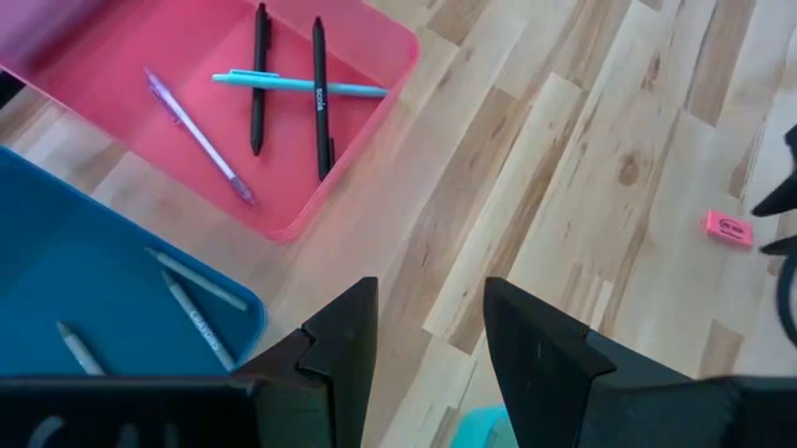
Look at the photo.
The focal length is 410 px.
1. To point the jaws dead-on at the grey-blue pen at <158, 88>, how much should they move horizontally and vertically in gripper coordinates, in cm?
left by 20.7, up by 5.1
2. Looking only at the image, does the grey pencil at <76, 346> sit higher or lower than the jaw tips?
Lower.
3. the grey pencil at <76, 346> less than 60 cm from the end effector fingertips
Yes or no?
Yes.
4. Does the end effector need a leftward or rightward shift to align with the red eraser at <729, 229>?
right
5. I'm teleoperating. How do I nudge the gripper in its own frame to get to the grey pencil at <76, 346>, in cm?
left by 23.1, down by 11.3, forward by 13.0
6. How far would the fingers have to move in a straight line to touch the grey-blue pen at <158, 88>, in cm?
32.5
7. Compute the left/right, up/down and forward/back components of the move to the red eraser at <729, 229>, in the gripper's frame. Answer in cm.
right by 29.9, down by 7.5, forward by 25.9
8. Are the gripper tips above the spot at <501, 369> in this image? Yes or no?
Yes.
